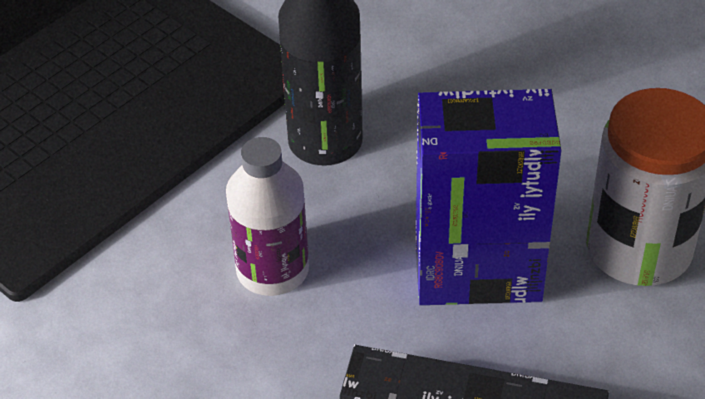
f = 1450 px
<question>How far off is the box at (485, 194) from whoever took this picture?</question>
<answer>105.2cm</answer>
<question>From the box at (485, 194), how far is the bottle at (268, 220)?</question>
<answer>16.5cm</answer>
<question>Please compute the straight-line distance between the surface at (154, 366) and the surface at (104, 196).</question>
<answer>17.5cm</answer>
